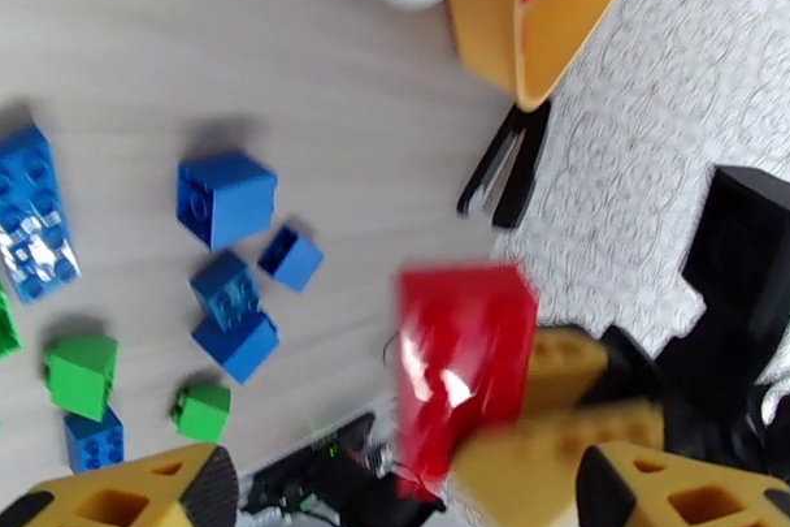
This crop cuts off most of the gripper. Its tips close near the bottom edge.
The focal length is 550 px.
How far is it from the fingertips to the blue brick @ (x=17, y=165), in centimetres? No need to be exact. Answer in a sentence.
I'd put it at 17cm.

The red lego @ (x=464, y=316) — depth, in centimetres? No need to be exact. Tell me briefly.
Roughly 12cm.

fingers to the blue lego @ (x=92, y=443) how far
In centimetres, please. No need to be exact. Tell me briefly.
Something like 24cm.

